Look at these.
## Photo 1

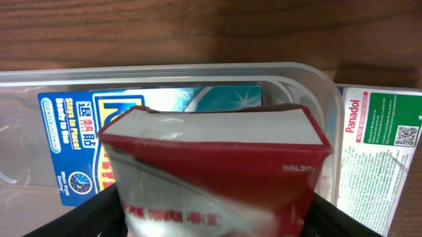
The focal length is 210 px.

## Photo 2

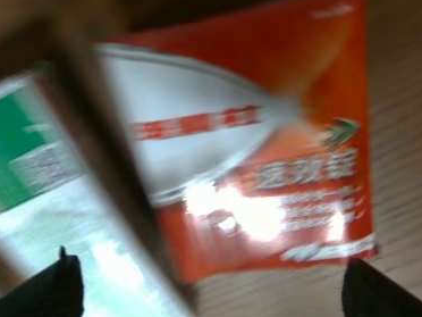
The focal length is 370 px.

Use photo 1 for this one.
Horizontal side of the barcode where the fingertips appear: left
